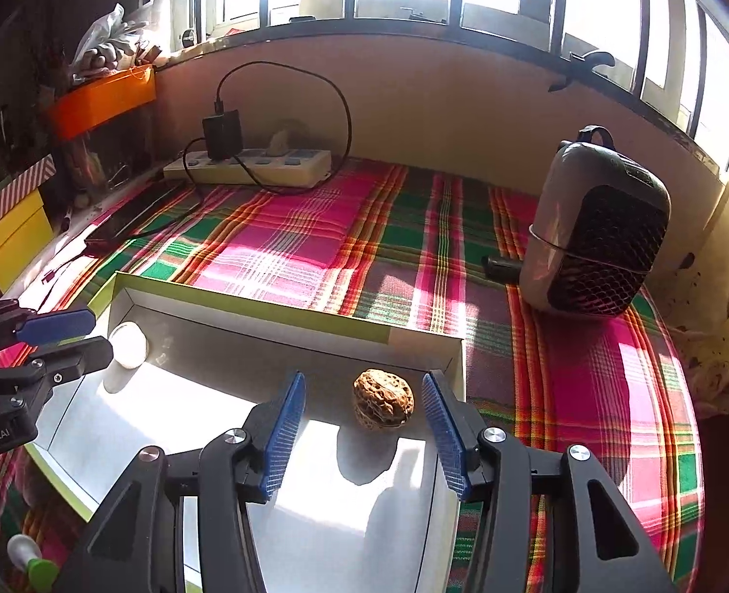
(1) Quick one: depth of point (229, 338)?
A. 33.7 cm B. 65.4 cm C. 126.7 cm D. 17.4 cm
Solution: D
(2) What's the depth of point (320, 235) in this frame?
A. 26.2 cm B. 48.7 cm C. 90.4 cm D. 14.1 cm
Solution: A
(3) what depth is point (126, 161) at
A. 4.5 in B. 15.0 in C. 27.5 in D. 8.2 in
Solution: B
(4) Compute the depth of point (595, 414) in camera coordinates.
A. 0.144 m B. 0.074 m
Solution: A
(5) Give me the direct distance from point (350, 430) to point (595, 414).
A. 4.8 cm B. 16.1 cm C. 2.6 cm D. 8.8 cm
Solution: B
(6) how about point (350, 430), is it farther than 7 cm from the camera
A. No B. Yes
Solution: B
